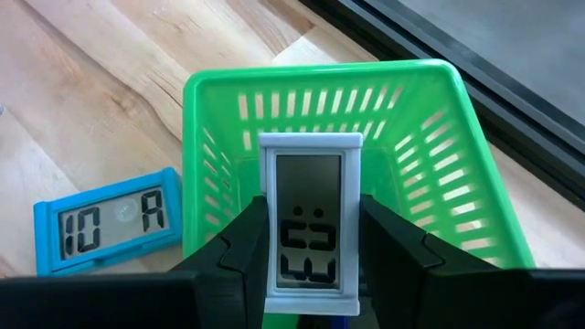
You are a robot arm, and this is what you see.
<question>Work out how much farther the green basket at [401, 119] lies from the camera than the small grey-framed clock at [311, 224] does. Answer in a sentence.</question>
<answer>The depth gap between the small grey-framed clock at [311, 224] and the farther green basket at [401, 119] is 3.9 cm.</answer>
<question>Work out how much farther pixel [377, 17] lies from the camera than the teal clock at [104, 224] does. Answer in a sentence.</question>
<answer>The depth gap between the teal clock at [104, 224] and the farther pixel [377, 17] is 5.8 cm.</answer>
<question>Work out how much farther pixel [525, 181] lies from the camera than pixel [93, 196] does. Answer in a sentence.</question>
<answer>The depth gap between pixel [93, 196] and the farther pixel [525, 181] is 3.3 cm.</answer>
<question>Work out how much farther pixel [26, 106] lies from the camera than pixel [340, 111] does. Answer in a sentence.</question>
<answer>The depth gap between pixel [340, 111] and the farther pixel [26, 106] is 2.6 cm.</answer>
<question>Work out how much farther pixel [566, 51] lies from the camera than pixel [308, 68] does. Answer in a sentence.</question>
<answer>The depth gap between pixel [308, 68] and the farther pixel [566, 51] is 9.4 cm.</answer>
